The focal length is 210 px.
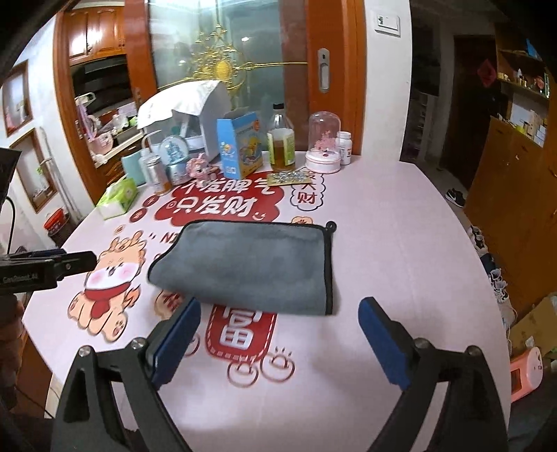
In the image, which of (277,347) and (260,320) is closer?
(277,347)

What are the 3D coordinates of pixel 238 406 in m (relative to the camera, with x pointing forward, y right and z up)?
(0.194, -0.048, -0.201)

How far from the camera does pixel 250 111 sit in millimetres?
527

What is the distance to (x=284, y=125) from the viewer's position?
511mm

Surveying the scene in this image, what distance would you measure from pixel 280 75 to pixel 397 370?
2.703 ft

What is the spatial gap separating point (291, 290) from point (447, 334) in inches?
10.27

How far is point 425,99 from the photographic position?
1.977m

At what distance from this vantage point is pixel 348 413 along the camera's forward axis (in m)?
0.178

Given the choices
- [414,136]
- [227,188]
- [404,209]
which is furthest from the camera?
[414,136]

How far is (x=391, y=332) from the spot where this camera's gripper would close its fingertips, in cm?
7.0

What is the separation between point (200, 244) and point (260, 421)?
0.313 metres

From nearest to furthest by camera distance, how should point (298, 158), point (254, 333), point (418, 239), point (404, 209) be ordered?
point (254, 333) → point (418, 239) → point (404, 209) → point (298, 158)

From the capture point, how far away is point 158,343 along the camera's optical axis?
0.073m

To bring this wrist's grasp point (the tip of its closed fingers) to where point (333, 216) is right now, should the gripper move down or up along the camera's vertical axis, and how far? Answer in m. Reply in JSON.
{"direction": "up", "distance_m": 0.084}

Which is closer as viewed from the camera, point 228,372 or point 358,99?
point 228,372

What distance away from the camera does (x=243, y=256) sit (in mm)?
356

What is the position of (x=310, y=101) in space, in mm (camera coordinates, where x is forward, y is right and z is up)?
(618, 107, 477)

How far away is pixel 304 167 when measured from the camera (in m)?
0.620

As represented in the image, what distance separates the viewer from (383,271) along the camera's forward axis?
0.327 meters

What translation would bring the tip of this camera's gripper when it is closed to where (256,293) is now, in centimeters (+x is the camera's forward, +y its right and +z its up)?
(16.4, -3.3, -4.1)

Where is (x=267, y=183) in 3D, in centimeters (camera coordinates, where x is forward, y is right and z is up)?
(55.0, -3.2, 14.7)

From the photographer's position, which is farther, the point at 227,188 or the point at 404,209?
the point at 227,188

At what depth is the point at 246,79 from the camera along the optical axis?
0.600 metres

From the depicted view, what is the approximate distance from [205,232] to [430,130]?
3.368 metres

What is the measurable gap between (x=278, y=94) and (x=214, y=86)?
0.237 metres

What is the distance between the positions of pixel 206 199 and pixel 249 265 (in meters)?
0.272

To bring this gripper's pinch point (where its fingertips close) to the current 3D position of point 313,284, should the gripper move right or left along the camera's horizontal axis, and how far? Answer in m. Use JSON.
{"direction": "right", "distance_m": 0.048}
